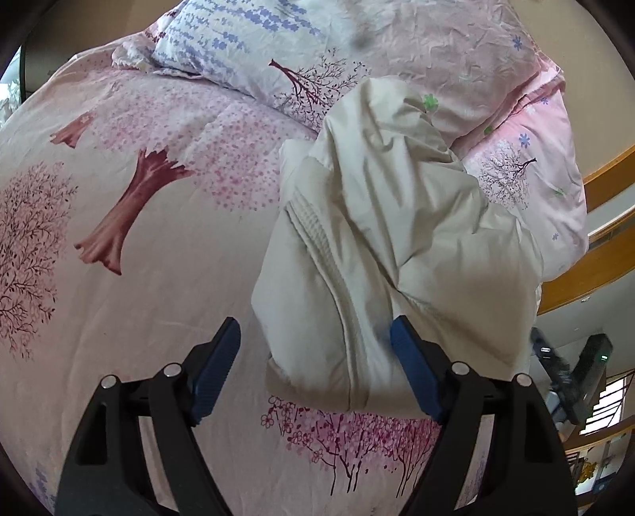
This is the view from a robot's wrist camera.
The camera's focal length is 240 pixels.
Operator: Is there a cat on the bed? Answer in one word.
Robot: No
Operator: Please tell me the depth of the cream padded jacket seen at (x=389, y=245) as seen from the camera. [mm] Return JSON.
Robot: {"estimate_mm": 126}
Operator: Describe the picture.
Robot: A black gripper with blue-padded fingers is over a bed with pink tree-print bedding, where a cream padded garment lies bundled near a pillow.
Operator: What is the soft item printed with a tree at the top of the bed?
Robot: It is a pillow in a floral, tree-print pillowcase.
